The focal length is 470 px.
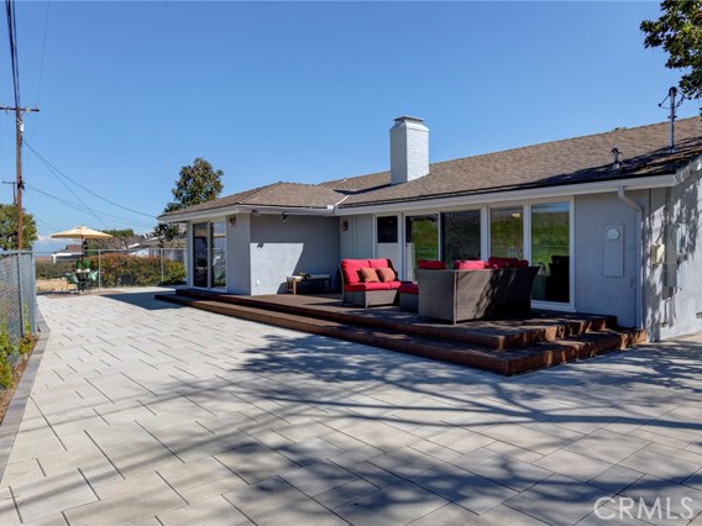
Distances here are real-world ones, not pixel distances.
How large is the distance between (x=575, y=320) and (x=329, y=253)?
26.0 feet

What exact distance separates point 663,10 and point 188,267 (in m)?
14.3

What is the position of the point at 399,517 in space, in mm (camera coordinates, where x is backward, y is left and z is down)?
(-2642, -277, 1447)

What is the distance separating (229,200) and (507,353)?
10546mm

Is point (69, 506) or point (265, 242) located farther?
point (265, 242)

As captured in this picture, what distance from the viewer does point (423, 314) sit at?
817cm

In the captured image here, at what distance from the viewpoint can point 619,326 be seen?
7.95 meters

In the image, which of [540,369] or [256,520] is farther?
[540,369]

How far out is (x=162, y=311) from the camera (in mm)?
12447

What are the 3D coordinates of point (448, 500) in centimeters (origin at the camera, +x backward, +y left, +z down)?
(-283, -59, 145)

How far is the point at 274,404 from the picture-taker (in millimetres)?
4789

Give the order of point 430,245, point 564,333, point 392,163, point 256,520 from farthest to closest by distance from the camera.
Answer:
1. point 392,163
2. point 430,245
3. point 564,333
4. point 256,520

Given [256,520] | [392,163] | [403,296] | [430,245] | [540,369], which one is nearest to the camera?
[256,520]

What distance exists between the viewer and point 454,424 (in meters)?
4.17

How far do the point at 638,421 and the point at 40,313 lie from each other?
14.1 m

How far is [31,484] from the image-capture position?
315 cm

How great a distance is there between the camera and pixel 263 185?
620 inches

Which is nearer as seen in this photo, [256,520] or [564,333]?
[256,520]

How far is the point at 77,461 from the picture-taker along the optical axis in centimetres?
351

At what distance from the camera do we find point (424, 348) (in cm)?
668

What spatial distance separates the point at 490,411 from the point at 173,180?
83.8 feet

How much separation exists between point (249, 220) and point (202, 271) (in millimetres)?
3605

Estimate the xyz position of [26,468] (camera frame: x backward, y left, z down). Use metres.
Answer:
(-3.41, 2.34, 1.48)
